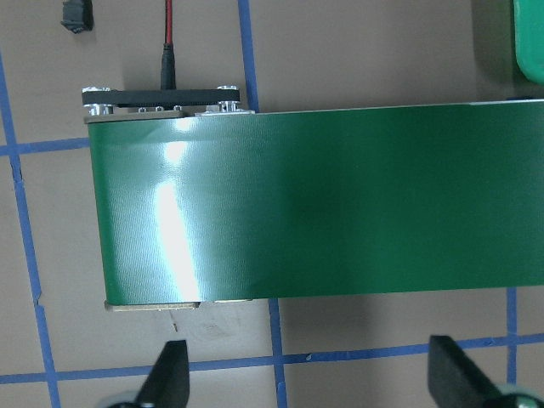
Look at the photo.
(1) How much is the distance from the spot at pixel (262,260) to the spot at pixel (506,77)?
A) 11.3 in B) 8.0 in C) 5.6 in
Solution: A) 11.3 in
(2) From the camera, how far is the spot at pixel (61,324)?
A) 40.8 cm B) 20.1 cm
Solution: A) 40.8 cm
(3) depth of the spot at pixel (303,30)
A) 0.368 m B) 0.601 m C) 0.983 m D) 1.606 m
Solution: A) 0.368 m
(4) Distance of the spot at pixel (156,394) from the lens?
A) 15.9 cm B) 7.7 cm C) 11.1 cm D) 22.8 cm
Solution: C) 11.1 cm
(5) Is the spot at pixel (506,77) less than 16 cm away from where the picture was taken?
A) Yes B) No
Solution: B) No
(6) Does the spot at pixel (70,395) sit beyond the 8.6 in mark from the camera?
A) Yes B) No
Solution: A) Yes
